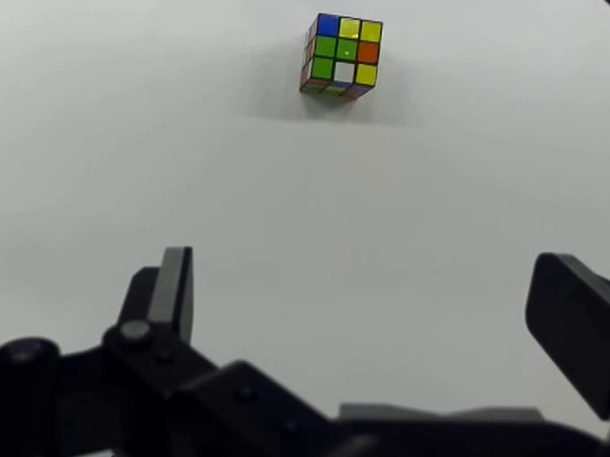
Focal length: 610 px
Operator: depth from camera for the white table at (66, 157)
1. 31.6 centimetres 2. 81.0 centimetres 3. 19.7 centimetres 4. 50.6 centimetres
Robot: 4
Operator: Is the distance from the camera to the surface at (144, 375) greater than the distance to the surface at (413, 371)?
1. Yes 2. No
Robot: 2
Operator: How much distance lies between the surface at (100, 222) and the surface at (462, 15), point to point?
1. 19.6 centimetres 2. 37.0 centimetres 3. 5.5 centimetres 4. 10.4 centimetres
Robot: 2
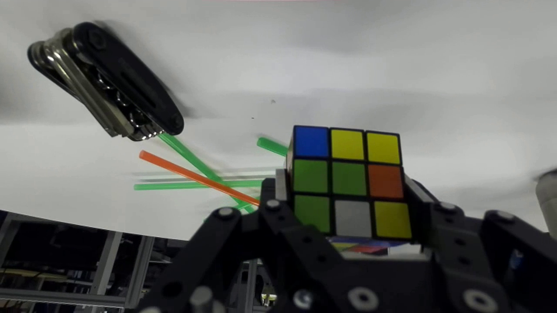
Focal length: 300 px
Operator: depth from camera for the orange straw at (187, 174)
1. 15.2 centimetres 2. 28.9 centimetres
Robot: 2
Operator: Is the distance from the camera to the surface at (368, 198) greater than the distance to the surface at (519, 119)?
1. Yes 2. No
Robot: 2
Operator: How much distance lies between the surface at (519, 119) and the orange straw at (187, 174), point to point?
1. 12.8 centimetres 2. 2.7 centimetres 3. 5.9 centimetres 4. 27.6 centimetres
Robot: 4
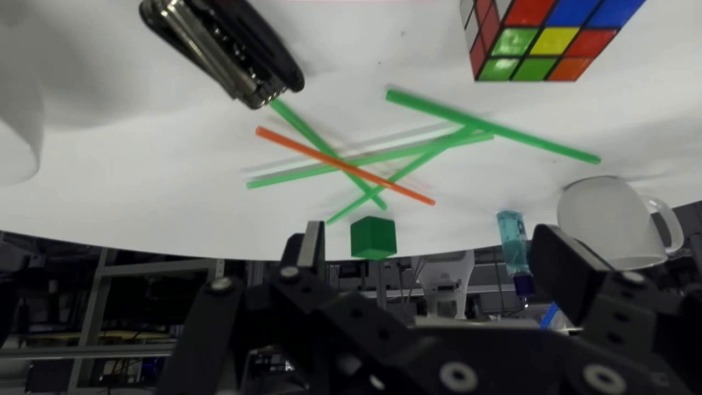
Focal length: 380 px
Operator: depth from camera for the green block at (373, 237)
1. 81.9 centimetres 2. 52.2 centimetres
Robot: 2
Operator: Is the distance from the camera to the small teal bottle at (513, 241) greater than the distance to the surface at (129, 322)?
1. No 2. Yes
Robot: 1
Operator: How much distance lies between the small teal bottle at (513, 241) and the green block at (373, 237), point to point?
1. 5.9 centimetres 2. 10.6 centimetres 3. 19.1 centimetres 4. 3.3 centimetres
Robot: 3
